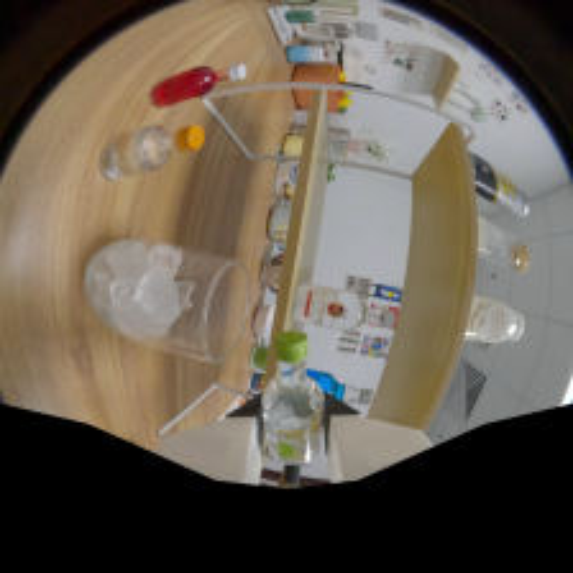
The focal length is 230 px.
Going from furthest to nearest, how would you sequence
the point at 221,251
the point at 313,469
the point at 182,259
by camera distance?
the point at 313,469, the point at 221,251, the point at 182,259

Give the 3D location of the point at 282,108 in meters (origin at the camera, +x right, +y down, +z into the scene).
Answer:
(-0.011, -0.512, 0.481)

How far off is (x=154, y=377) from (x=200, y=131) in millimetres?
277

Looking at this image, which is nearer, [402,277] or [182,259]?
[182,259]

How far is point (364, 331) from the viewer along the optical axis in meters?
1.938

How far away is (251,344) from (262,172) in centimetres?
47.6

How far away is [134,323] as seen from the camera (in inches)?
4.22

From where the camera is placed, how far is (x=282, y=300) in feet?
0.605

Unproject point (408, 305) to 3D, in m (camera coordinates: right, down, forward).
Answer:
(0.187, 0.027, 0.309)

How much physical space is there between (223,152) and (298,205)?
219 mm

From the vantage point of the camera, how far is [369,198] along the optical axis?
186.0 centimetres

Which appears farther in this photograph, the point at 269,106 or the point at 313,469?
the point at 313,469

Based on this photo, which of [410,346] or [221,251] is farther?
[221,251]

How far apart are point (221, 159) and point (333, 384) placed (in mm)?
345

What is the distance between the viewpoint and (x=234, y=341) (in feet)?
0.474

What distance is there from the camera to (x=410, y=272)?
319 mm

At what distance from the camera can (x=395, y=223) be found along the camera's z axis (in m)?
1.835

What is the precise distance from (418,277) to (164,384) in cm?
39.2

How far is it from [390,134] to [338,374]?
2049mm

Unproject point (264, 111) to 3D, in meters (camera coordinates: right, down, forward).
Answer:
(-0.049, -0.399, 0.383)

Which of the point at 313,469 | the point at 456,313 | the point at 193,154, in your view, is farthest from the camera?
the point at 313,469

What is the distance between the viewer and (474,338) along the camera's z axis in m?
0.171

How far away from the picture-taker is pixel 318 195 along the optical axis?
0.263 metres
